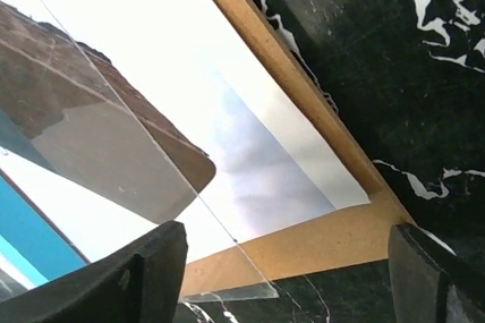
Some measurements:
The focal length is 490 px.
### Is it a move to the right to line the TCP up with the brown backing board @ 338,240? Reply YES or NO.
YES

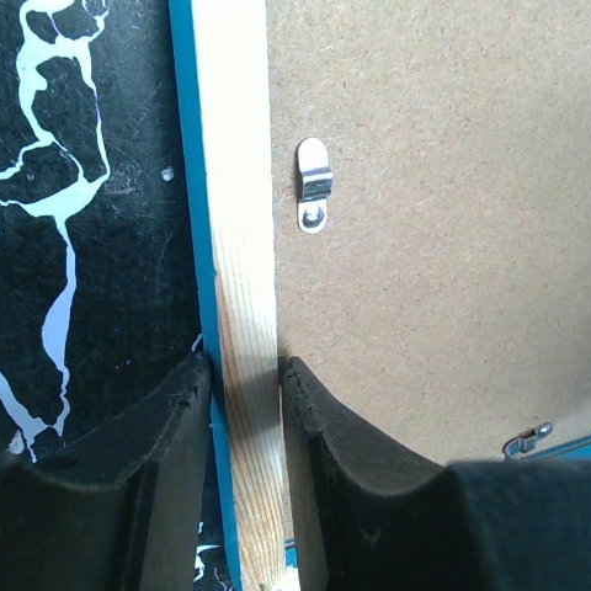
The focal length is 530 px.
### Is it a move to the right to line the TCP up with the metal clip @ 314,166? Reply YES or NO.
YES

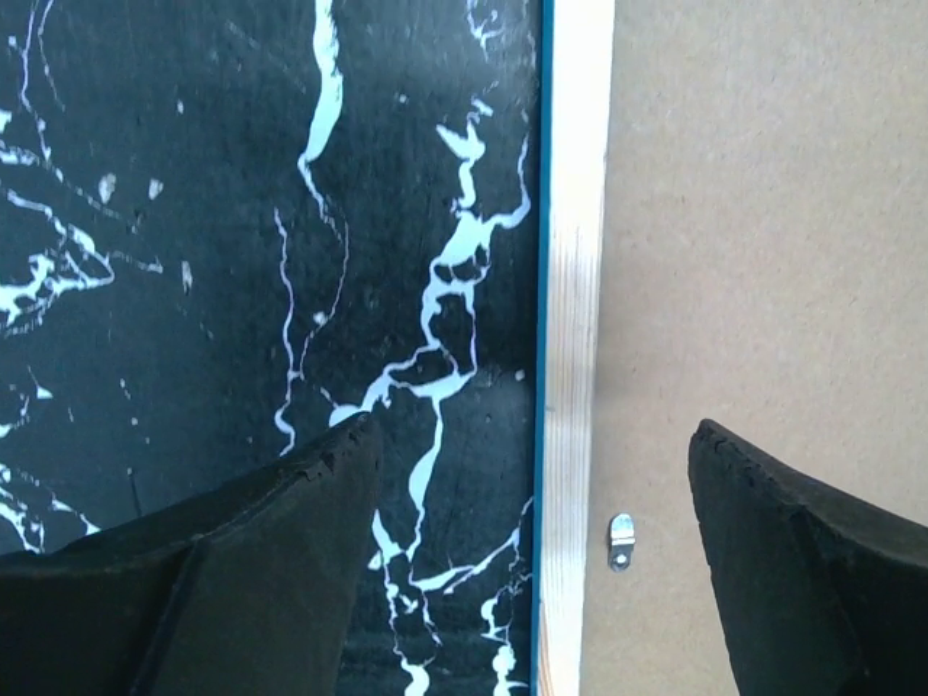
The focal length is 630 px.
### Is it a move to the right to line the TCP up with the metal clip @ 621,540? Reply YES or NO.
YES

